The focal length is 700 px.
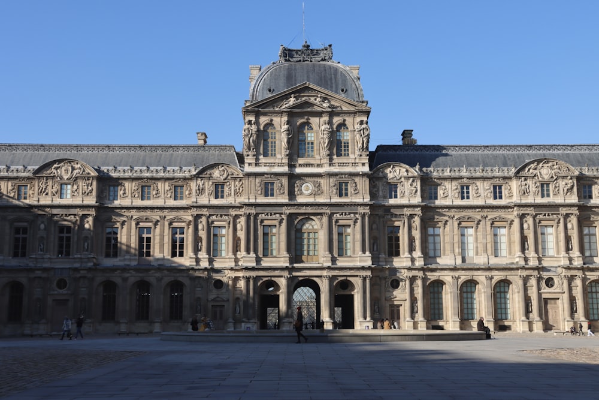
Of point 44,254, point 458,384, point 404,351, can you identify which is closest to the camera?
point 458,384

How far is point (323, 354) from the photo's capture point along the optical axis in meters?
30.4

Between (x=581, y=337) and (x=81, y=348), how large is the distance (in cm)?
3527

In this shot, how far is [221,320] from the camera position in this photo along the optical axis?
198 ft

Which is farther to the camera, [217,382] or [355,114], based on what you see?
[355,114]

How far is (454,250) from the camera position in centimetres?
6200

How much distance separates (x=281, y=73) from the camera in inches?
2498

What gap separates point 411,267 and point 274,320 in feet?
46.6

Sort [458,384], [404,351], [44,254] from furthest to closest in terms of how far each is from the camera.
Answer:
[44,254] > [404,351] > [458,384]

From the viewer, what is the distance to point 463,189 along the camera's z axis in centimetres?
6266

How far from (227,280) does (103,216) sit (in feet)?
41.2

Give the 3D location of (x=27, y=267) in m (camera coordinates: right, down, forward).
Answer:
(-23.52, 5.86, 60.22)

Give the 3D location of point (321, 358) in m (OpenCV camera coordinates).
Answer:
(0.91, 6.42, 28.12)

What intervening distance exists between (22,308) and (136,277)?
10117 mm

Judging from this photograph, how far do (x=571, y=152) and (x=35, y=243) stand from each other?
49.9 m

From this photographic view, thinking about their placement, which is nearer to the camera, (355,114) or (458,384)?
(458,384)

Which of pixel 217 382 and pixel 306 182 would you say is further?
pixel 306 182

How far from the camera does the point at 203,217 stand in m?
61.6

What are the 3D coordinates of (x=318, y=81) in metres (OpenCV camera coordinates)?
(1.72, -10.78, 63.22)

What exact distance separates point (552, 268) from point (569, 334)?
6105 millimetres

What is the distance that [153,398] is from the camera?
57.5 feet

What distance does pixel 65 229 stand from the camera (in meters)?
61.6

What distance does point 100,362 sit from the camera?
27750 millimetres
